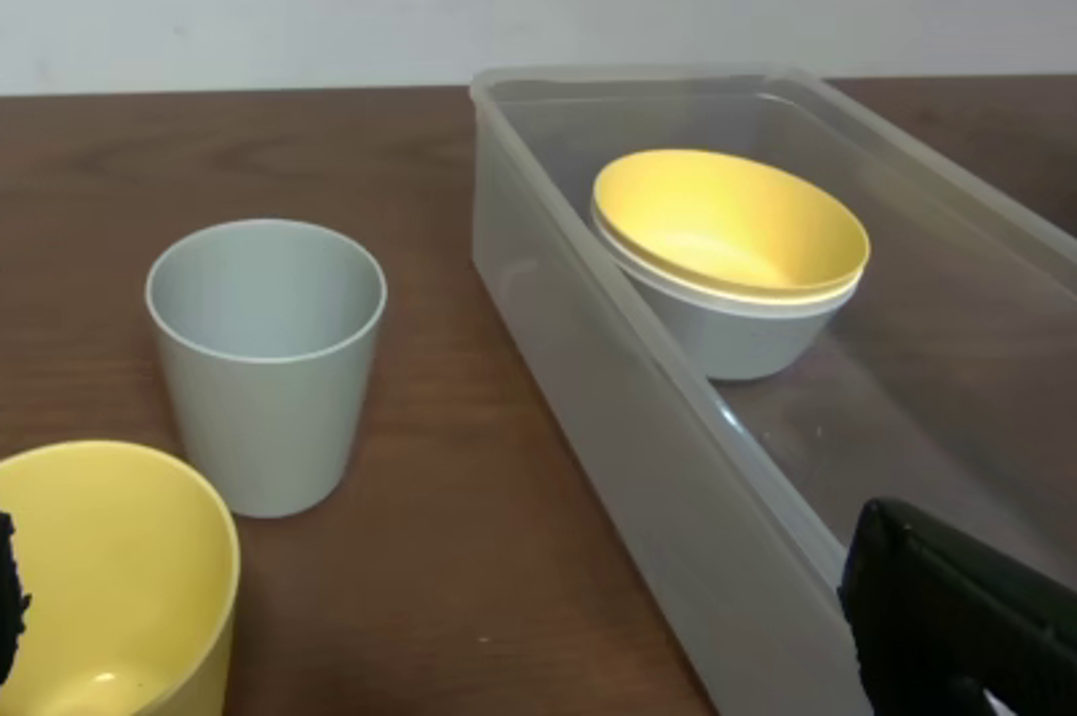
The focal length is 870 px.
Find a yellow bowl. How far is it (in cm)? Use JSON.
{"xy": [720, 217], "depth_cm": 42.0}
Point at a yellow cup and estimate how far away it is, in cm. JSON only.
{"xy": [126, 551], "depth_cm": 23.2}
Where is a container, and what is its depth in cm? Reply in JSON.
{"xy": [976, 402], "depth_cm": 34.9}
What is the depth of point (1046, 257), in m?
0.311
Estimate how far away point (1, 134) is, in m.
0.522
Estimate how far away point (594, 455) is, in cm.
31.9
